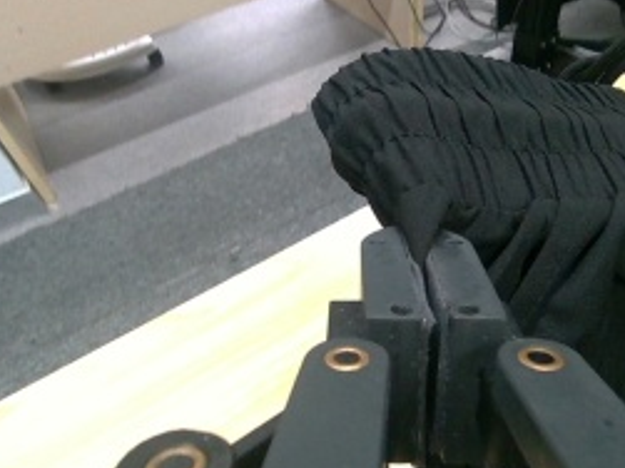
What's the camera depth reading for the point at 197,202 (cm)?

134 centimetres

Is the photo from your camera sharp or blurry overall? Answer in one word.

Blurry

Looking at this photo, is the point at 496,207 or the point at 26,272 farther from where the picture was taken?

The point at 26,272

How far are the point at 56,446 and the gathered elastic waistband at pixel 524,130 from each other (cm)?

32 centimetres

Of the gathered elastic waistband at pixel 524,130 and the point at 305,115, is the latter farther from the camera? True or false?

True

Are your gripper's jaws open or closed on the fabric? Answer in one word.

Closed

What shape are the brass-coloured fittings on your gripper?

Round rings

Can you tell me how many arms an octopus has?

Eight arms

